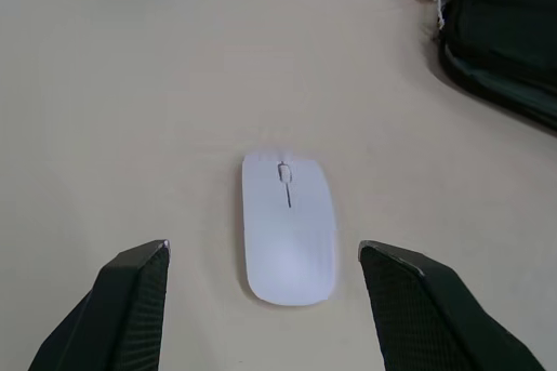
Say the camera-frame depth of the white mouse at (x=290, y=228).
24.7 cm
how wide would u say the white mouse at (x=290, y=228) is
5.3 cm
